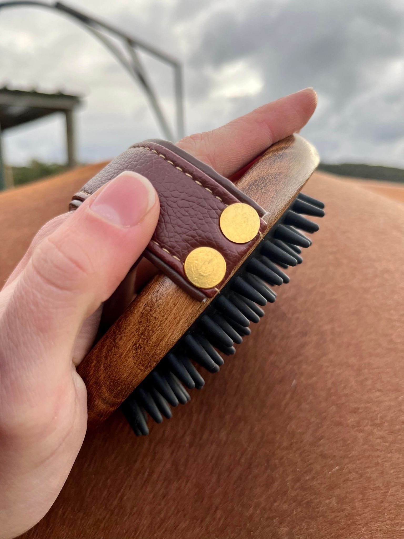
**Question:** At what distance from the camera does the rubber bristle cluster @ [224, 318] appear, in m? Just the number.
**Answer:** 0.182

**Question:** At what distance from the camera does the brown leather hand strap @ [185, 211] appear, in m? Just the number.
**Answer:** 0.163

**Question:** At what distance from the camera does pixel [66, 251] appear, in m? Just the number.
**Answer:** 0.154

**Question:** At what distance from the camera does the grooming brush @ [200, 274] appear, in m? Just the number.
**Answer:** 0.157

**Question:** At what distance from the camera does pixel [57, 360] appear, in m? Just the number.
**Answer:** 0.157

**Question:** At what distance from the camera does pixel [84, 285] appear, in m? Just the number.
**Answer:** 0.155

